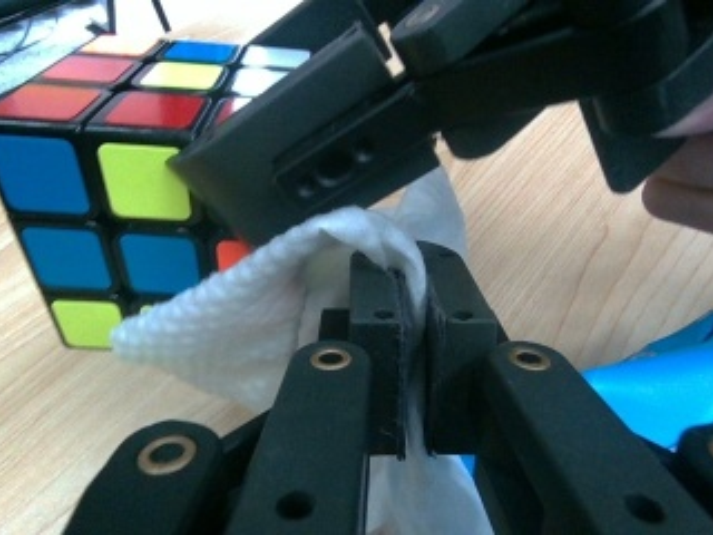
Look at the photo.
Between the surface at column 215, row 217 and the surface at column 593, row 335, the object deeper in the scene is the surface at column 593, row 335.
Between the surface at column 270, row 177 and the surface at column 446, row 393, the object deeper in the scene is the surface at column 446, row 393.
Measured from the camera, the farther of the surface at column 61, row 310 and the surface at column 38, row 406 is the surface at column 38, row 406.
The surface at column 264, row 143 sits 6.3 cm from the camera.
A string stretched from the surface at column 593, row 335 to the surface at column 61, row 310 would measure 19.2 cm.
